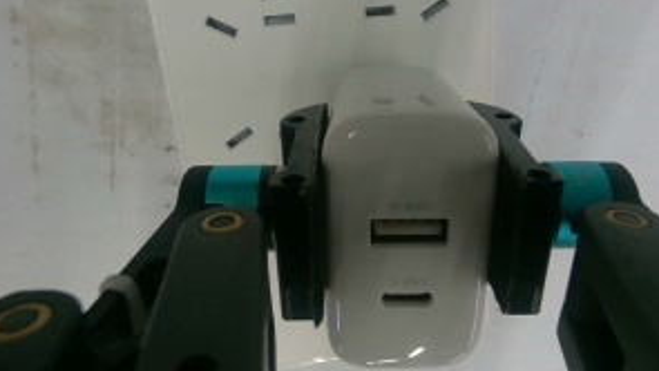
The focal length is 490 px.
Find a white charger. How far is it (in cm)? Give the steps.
Pixel: (412, 146)
Edge pixels: (329, 216), (490, 216)
Apparent span = 490 - 329 = 161 px
Physical span ~ 2.4 cm
Distance from the camera = focal length * physical span / apparent span = 490 * 2.4 / 161 = 7.3 cm
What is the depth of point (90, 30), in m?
0.142
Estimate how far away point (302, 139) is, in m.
0.079
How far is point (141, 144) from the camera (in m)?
0.155
